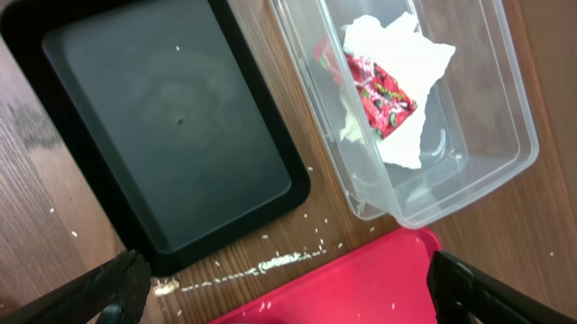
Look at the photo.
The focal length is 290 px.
**Nudging the white napkin at (411, 58) so it sits further from the image's vertical centre line means moving it which way, left or right?**
right

**Suppose a camera move to centre the white napkin at (411, 58) is too small. Which side of centre will the white napkin at (411, 58) still be on, left or right?**
right

